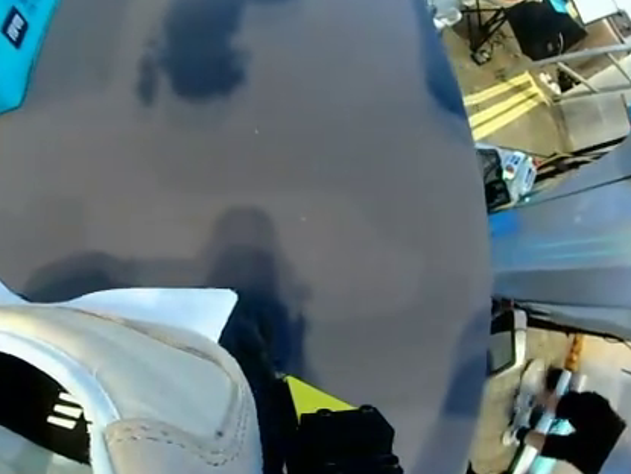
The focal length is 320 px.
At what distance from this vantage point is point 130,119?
313 mm

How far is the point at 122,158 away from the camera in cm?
30.7

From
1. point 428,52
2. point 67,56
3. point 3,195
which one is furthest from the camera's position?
point 428,52

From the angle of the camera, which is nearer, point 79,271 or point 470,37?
point 79,271

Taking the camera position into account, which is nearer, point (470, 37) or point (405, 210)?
point (405, 210)

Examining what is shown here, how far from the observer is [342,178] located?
1.195ft

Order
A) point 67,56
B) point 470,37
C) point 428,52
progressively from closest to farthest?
point 67,56
point 428,52
point 470,37

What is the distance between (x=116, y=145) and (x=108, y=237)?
0.110 metres

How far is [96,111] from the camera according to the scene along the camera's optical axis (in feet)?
0.995

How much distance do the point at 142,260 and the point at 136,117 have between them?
0.559ft

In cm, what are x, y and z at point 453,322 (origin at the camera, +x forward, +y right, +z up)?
(38.1, 18.4, -10.6)

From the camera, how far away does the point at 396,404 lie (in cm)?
35.1

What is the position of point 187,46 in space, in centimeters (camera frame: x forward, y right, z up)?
(34.0, -15.1, 25.2)

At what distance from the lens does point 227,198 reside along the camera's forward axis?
330 mm

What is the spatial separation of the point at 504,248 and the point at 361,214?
52.6cm

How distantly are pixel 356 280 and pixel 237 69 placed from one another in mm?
289

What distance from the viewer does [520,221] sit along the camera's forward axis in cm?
66.7

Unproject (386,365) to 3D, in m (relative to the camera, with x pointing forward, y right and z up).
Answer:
(0.353, 0.089, -0.148)

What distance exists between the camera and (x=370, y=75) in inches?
15.51

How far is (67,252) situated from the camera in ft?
0.916

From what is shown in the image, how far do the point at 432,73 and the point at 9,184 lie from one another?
610 mm

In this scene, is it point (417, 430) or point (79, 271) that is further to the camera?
point (417, 430)

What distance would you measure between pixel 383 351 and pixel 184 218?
270mm
